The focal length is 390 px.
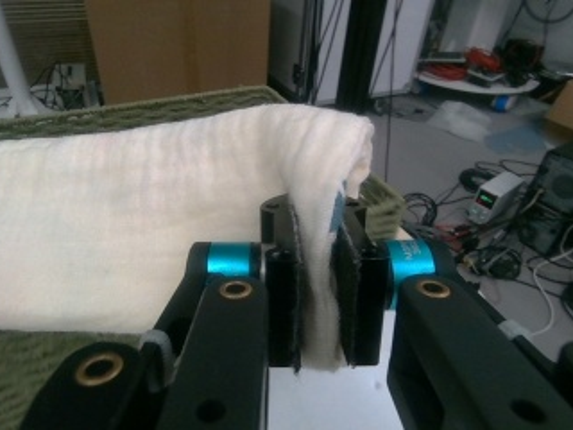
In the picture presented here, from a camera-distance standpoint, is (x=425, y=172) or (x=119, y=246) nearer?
(x=119, y=246)

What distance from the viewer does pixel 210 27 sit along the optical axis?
1.63 metres

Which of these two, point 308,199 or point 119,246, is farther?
point 119,246

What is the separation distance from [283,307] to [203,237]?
79 mm

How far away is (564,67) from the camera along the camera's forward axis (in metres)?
2.59

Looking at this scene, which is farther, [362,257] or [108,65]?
[108,65]

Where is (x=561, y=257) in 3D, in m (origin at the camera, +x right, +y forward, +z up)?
(0.964, 1.399, -0.148)

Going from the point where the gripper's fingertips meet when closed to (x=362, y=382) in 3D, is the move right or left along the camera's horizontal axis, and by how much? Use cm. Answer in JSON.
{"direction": "right", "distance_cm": 5.6}

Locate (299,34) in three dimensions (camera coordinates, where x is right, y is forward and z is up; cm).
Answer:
(6.9, 204.9, 94.8)

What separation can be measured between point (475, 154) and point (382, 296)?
2.20 meters

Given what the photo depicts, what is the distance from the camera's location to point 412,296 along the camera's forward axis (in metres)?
0.07

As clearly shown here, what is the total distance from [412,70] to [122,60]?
5.154ft

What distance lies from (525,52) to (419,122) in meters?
1.01

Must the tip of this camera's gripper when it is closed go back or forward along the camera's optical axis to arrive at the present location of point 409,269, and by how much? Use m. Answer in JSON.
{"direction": "back", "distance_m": 0.032}

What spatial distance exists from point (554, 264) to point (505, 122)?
49.46 inches

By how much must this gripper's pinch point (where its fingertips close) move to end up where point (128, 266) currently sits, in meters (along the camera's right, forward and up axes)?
(-0.065, 0.034, -0.011)

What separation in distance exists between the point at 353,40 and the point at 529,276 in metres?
0.98

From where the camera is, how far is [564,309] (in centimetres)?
124.6

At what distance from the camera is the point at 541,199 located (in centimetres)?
136.9

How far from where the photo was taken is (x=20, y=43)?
1750 millimetres

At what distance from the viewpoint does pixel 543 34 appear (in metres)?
2.65

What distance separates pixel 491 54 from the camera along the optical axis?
8.294ft

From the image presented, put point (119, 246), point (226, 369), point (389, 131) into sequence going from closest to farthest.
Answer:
1. point (226, 369)
2. point (119, 246)
3. point (389, 131)

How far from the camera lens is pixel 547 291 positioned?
129.8 centimetres

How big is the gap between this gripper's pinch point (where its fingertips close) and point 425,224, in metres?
1.51

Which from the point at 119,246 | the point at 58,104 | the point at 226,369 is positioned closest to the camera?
the point at 226,369

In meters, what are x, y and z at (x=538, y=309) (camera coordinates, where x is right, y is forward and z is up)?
(0.786, 1.243, -0.295)
